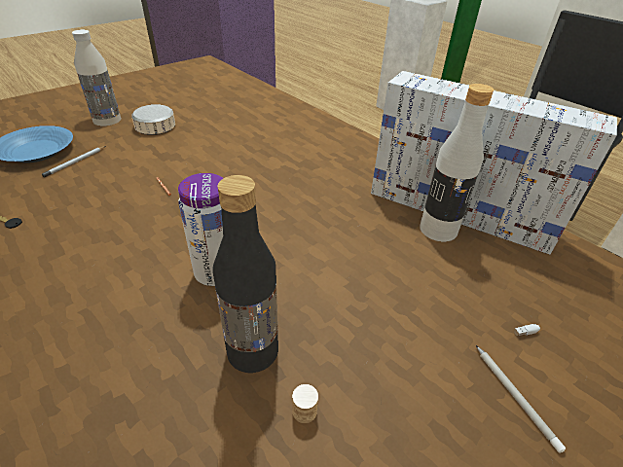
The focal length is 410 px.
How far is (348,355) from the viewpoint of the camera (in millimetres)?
485

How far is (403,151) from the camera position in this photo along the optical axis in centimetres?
66.1

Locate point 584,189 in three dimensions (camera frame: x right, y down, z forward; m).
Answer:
(0.366, -0.059, 0.555)

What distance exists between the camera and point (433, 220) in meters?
0.63

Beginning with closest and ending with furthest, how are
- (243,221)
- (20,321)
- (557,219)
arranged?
(243,221)
(20,321)
(557,219)

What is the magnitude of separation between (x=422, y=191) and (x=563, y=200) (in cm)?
19.9

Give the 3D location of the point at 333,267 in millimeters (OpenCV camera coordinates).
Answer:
(31, 48, 596)

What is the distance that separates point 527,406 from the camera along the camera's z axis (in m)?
0.44

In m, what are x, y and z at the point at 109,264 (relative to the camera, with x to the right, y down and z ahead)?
(-0.285, 0.043, 0.585)

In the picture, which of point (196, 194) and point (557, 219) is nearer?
point (196, 194)

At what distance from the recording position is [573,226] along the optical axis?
6.527 ft

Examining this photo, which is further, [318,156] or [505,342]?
[318,156]

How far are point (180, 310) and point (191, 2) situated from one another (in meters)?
1.76

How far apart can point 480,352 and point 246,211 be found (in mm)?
332

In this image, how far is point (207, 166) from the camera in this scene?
79.1 centimetres

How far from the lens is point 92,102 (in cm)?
87.0

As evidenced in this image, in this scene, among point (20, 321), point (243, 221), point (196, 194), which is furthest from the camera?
point (20, 321)

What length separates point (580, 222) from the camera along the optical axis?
6.610ft

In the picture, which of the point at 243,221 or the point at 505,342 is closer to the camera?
the point at 243,221

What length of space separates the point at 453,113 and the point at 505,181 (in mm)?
126

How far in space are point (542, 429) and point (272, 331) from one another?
29.2 centimetres

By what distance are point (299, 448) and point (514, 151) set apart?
468 millimetres

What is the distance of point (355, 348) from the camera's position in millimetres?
492
